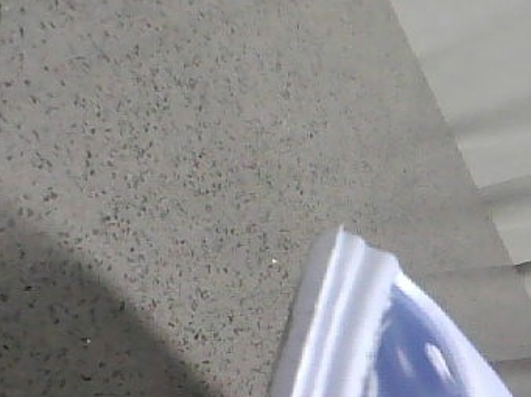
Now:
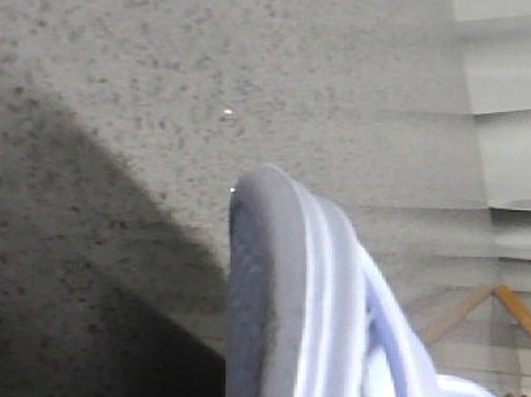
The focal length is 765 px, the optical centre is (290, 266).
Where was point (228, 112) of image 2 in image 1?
[276, 262]
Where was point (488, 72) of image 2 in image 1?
[516, 225]
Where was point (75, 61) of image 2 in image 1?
[167, 230]
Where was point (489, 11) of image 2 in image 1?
[503, 175]
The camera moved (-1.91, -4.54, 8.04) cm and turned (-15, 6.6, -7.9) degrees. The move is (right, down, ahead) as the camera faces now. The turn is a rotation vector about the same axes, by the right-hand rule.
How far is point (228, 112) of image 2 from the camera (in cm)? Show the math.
Same point in image 1: (276, 262)
Lens distortion: small
Corrected for the turn = (276, 262) rotated by (15, -6.6, 7.9) degrees = (200, 48)
Parallax in y = 48 − 112 = -64 px
Pixels from centre = 48 − 266 = -218 px
Depth = (focal length × move down − pixels from centre × move ahead) / parallax = (765 × (-4.54) − (-218) × 8.04) / (-64) = (-3473.1 − (-1752.72)) / (-64) = -1720.38 / (-64) = 26.9 cm
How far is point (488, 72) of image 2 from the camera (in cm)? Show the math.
Same point in image 1: (516, 225)
Lens distortion: small
Corrected for the turn = (516, 225) rotated by (15, -6.6, 7.9) degrees = (448, 48)
Parallax in x = 448 − 488 = -40 px
Pixels from centre = 448 − 290 = 158 px
Depth = (focal length × move right − pixels from centre × move ahead) / parallax = (765 × (-1.91) − 158 × 8.04) / (-40) = (-1461.15 − 1270.32) / (-40) = -2731.47 / (-40) = 68.3 cm
